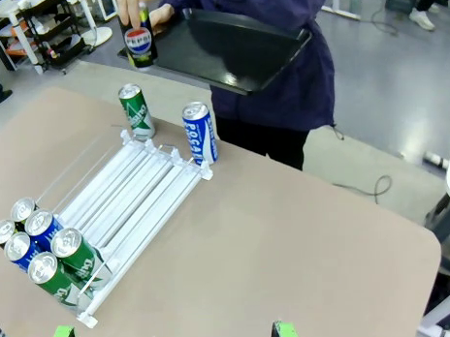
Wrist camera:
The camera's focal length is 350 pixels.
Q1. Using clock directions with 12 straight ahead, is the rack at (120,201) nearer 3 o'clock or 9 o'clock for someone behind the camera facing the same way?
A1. 9 o'clock.

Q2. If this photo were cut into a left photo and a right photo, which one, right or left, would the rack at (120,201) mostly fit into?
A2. Left.

